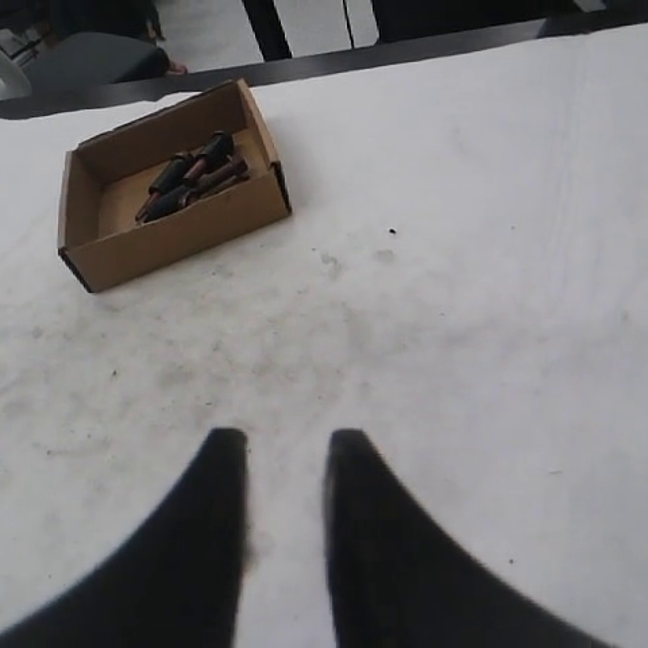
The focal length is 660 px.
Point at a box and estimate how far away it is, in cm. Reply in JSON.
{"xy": [107, 250], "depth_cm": 42.4}
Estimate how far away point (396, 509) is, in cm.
8.9
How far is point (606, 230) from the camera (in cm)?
34.4
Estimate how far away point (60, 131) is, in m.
0.658
